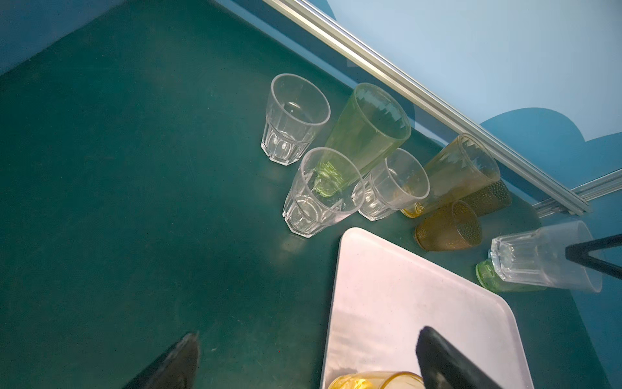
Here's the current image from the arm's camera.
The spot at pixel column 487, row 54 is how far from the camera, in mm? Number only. 433
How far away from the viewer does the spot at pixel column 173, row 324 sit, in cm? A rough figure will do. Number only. 20
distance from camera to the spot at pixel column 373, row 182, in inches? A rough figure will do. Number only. 12
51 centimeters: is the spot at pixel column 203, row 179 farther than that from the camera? no
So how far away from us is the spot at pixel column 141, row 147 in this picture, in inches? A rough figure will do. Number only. 10
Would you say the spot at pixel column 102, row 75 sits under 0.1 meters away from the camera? no
